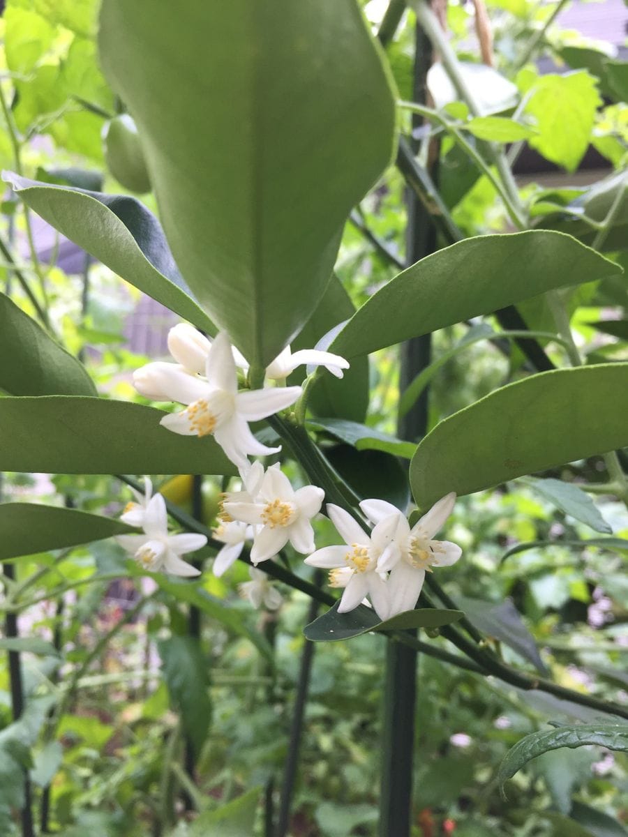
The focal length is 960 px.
<question>How far does the small green fruit at (125, 154) extend at its longest (cm)? Tell me briefly.</question>
<answer>2.7 centimeters, roughly.</answer>
<question>Of the flower cluster at (158, 536) and the small green fruit at (125, 154), which has the smaller depth? Answer in a sentence.</question>
<answer>The flower cluster sits closer.</answer>
